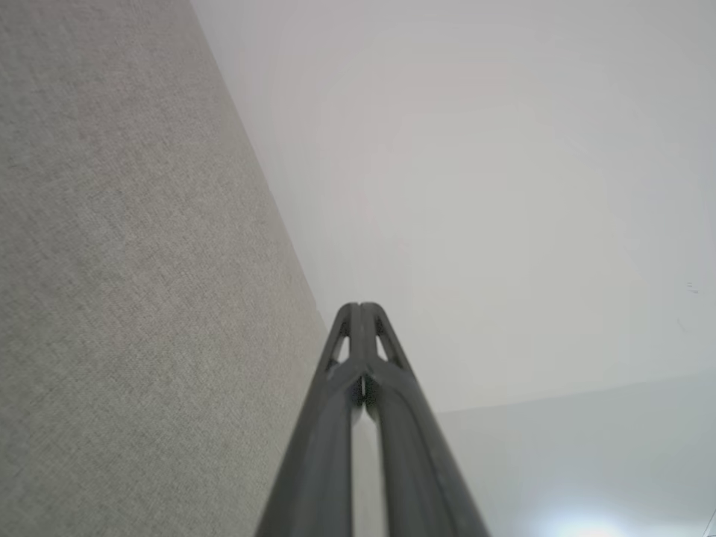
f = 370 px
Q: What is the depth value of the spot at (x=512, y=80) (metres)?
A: 0.457 metres or so.
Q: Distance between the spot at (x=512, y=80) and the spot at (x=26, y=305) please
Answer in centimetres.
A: Around 52.2 centimetres, point to point.
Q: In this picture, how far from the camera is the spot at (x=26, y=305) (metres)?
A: Maybe 0.144 metres.
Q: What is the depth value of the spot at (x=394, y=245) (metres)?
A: About 0.614 metres from the camera.
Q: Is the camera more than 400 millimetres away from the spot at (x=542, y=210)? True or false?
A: True
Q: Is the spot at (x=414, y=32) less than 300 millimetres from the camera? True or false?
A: False
